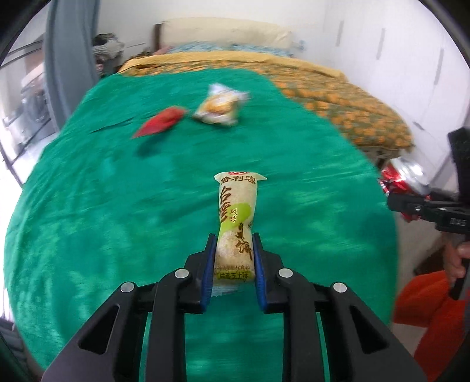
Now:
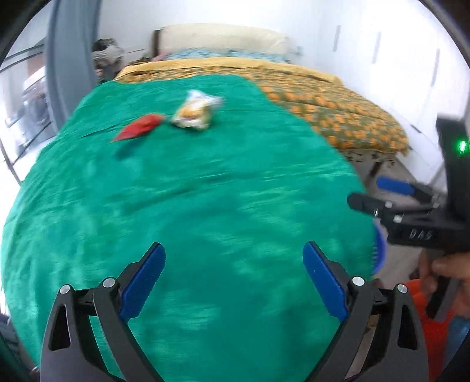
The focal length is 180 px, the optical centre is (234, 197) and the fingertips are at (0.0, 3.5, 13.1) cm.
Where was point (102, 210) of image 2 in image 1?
[133, 218]
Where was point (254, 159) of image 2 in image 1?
[293, 159]
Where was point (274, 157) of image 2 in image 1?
[309, 157]
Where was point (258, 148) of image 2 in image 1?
[293, 147]
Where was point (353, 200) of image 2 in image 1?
[392, 200]
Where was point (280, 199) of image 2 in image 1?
[325, 200]
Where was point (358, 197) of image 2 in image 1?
[397, 197]
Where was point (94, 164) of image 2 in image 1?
[112, 162]
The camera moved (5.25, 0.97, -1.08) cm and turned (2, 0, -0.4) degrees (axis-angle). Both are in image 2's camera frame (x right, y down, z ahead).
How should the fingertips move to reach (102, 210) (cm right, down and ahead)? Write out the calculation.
Same point in image 1: (133, 218)
Lens distortion: too large to triangulate
Estimated depth ≈ 16.5 cm
Right of the camera ≈ -15.1 cm
Down from the camera ≈ 1.5 cm
From the fingertips = (right, down, depth) - fingertips = (-15.1, 1.5, 16.5) - (0.0, 3.5, 13.1) = (-15.1, -2.0, 3.4) cm
Between the fingers? no
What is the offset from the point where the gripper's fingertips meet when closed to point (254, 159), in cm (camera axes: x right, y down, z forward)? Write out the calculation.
Same point in image 1: (293, 159)
Lens distortion: small
With the camera's turn undone = (293, 159) rotated by (-2, 0, 0.4) degrees = (293, 166)
Shift in x = 293 - 254 = 39 px
Pixels from centre = 293 - 234 = 59 px
Depth = (focal length × move right - pixels from centre × move ahead) / shift = (180 × 5.25 - 59 × (-1.08)) / 39 = (945 - (-63.72)) / 39 = 1008.72 / 39 = 25.9 cm
Right of the camera = (x - centre x) × depth / focal length = (254 - 234) × 25.9 / 180 = 2.9 cm
Down from the camera = (y - centre y) × depth / focal length = (159 - 197) × 25.9 / 180 = -5.5 cm
From the fingertips = (right, down, depth) - fingertips = (2.9, -5.5, 25.9) - (0.0, 3.5, 13.1) = (2.9, -9.0, 12.8) cm
Between the fingers? no
